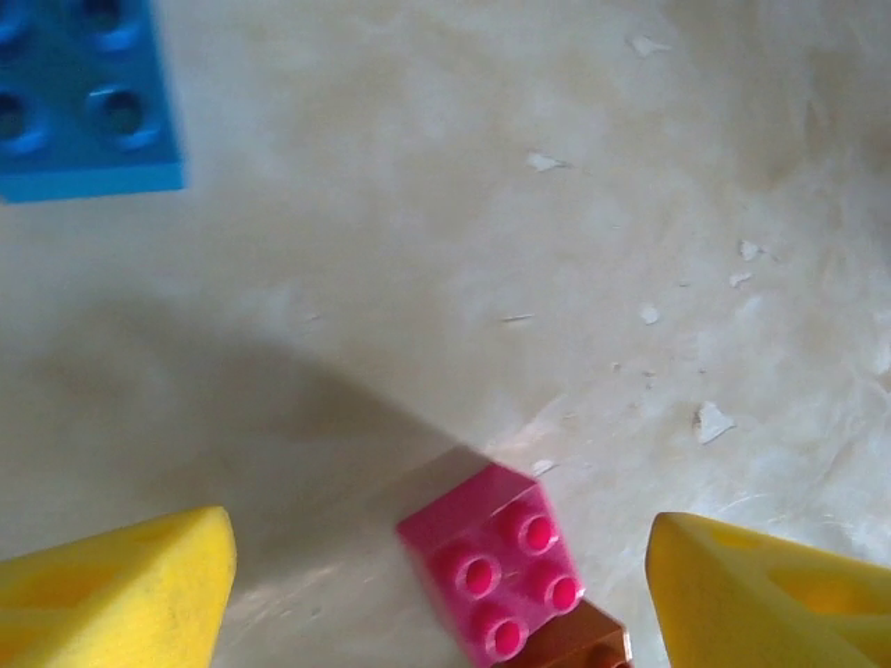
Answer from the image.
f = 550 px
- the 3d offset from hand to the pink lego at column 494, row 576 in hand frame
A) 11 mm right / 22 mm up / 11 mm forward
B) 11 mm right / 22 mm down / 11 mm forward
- B
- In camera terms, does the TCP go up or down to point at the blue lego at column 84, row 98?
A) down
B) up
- B
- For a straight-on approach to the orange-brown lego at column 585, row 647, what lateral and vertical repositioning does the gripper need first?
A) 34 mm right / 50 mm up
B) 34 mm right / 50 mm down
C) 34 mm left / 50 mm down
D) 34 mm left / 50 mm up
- B
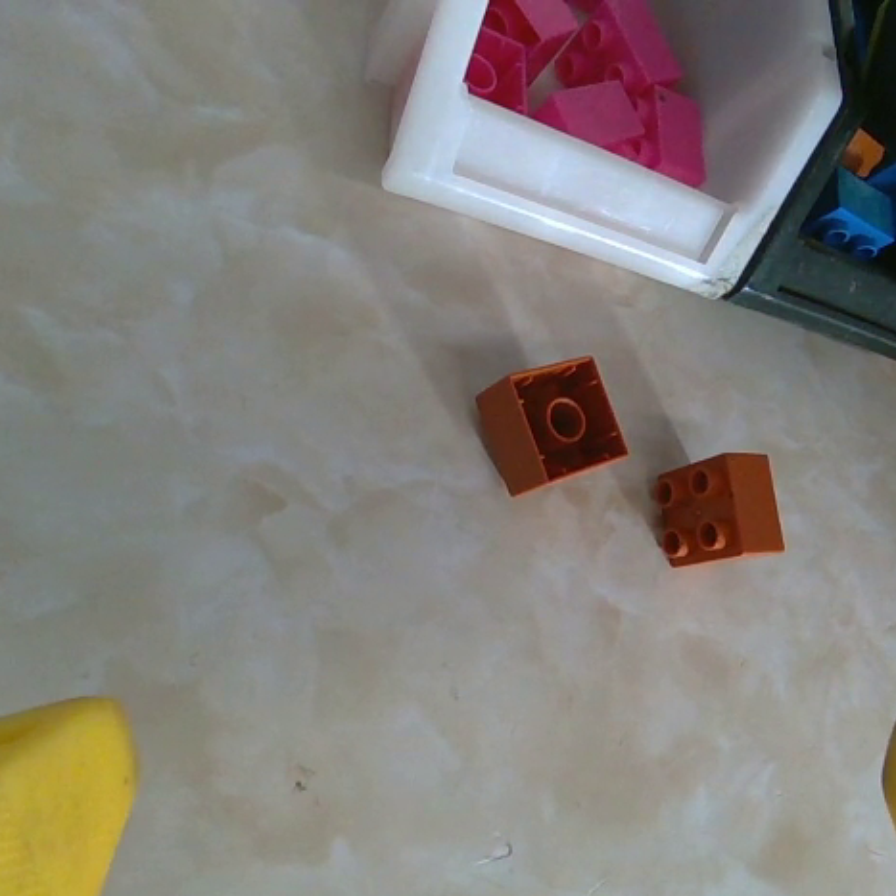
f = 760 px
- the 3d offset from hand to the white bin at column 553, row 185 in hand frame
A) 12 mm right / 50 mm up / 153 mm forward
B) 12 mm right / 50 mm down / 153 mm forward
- A
